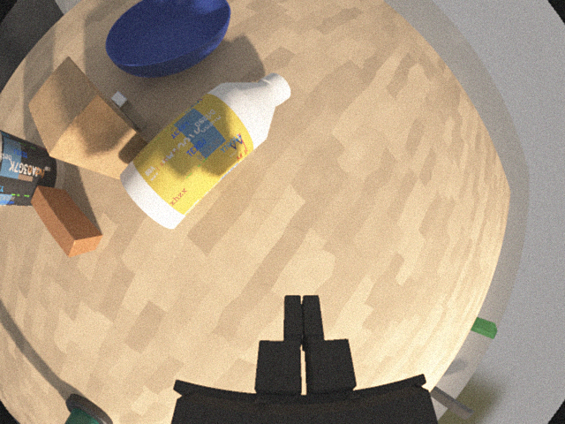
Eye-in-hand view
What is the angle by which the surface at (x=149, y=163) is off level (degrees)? 14
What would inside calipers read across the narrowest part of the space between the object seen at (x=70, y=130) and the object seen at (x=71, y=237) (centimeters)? 5.9
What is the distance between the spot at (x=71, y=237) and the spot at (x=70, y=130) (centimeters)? 10.0
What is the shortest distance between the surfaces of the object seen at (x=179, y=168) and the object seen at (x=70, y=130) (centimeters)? 1.1
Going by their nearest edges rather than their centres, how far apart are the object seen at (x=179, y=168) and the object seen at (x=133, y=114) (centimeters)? 3.6
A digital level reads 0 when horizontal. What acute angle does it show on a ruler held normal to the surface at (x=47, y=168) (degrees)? 0
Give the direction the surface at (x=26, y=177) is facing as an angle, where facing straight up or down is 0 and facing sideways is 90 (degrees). 90
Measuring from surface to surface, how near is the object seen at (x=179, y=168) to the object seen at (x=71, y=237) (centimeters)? 7.1
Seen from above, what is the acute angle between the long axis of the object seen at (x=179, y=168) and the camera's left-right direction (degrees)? 45
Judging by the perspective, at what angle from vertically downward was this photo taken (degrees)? 15
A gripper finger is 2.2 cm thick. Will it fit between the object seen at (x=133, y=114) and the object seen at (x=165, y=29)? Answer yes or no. Yes
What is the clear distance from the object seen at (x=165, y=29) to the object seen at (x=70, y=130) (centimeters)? 3.3
